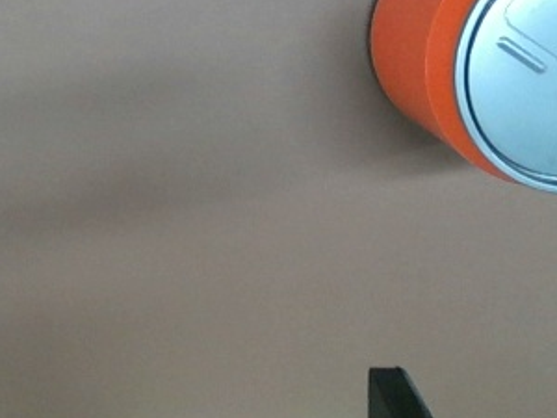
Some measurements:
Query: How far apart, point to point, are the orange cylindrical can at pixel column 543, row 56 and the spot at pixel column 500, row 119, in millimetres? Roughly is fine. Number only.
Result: 46
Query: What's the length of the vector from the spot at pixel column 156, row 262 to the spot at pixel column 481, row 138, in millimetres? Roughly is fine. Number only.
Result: 356
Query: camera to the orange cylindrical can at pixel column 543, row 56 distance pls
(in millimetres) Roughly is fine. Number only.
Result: 448
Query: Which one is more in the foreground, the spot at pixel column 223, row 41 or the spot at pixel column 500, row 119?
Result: spot at pixel column 500, row 119
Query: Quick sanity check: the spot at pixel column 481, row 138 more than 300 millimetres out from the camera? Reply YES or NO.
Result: YES
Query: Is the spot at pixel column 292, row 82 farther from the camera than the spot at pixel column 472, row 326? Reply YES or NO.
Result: NO
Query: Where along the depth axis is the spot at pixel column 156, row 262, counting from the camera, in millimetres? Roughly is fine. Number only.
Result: 700
